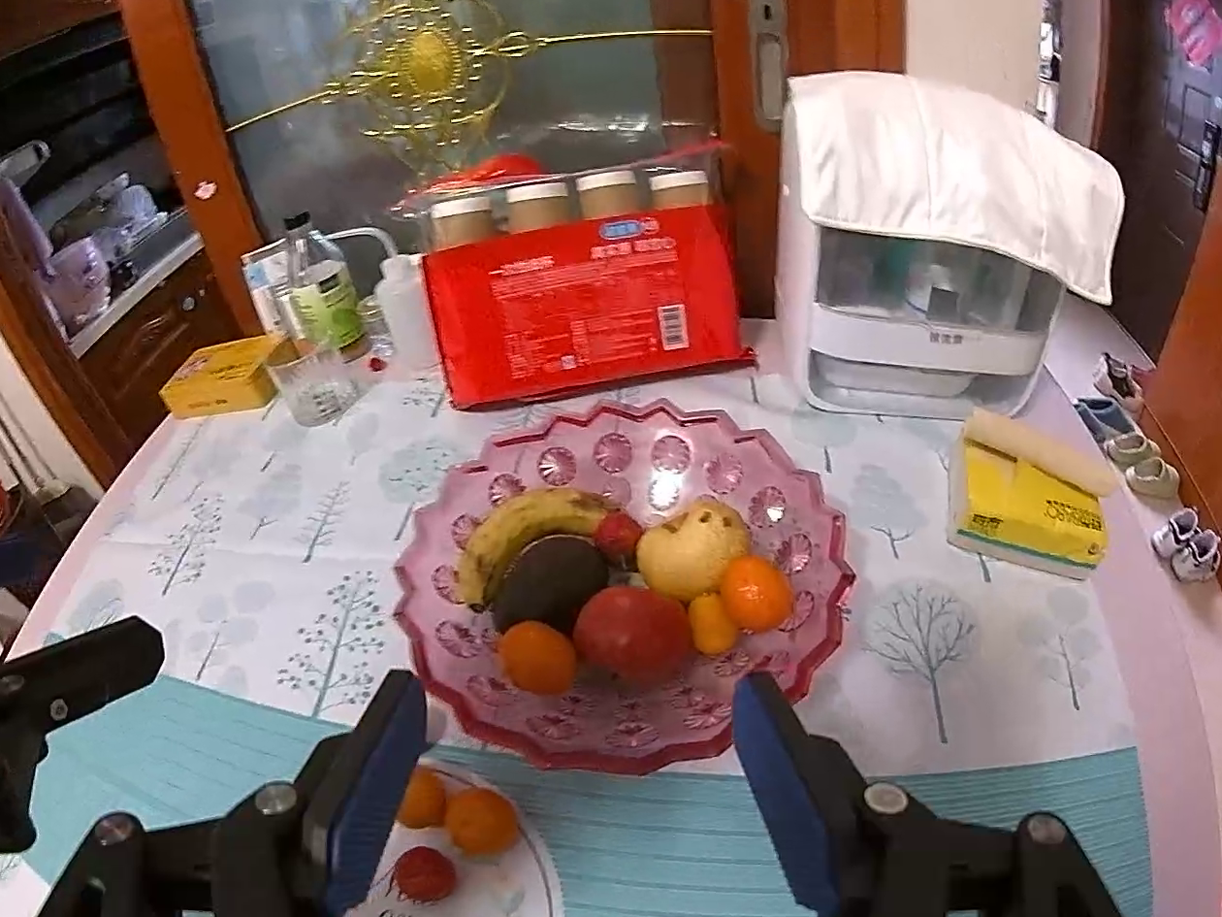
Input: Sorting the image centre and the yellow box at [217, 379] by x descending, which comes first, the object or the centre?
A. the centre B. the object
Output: A. the centre
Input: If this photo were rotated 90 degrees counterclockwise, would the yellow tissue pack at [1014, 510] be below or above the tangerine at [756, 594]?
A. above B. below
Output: A. above
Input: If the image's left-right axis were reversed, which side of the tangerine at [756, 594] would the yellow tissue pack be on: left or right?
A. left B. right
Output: A. left
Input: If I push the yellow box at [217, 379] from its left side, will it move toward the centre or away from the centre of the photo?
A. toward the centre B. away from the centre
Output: A. toward the centre
